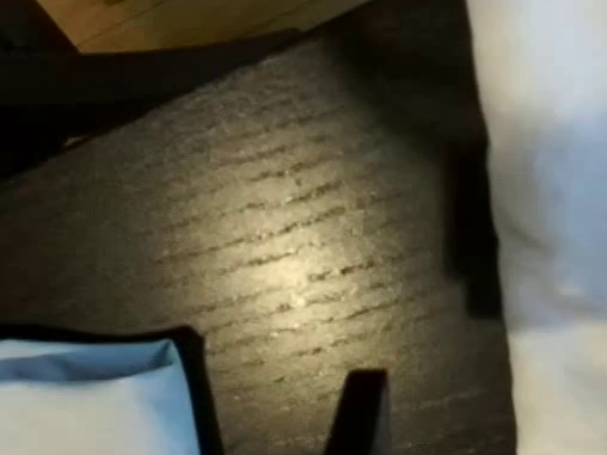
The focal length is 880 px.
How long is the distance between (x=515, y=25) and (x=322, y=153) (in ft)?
0.183

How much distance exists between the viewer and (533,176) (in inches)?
6.75

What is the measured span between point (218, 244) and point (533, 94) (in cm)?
8.4

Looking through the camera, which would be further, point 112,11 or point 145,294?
point 112,11

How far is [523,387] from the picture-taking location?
0.188m

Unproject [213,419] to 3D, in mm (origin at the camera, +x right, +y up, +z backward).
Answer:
(-22, -48, -222)

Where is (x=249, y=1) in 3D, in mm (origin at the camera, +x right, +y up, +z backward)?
(-53, 239, -981)

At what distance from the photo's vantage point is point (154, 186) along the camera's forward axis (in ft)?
0.700

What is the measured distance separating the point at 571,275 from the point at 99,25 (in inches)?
36.74

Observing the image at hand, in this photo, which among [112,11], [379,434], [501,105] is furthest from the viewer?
[112,11]

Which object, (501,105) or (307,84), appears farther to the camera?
(307,84)

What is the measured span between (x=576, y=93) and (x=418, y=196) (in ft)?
0.147

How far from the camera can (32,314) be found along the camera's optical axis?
0.755 feet

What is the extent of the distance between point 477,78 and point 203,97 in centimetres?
6.5

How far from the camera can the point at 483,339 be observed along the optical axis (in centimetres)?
19.8

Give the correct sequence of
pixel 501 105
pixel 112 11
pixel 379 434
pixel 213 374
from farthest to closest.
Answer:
pixel 112 11 > pixel 213 374 > pixel 501 105 > pixel 379 434

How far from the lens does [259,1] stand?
978mm

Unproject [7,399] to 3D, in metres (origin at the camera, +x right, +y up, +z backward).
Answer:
(-0.068, -0.041, -0.220)

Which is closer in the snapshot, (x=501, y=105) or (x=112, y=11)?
(x=501, y=105)

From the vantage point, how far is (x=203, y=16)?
998mm

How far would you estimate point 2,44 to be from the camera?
53.8 centimetres

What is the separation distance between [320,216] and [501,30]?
62 millimetres

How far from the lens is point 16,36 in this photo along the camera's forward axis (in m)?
0.548
